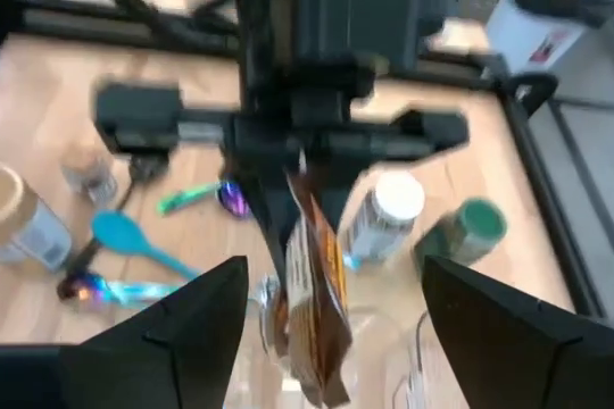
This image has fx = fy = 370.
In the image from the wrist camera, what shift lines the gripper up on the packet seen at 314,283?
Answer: Left 0.5 centimetres; down 1.6 centimetres
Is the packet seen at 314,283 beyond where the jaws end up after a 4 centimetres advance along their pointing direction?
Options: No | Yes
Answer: No
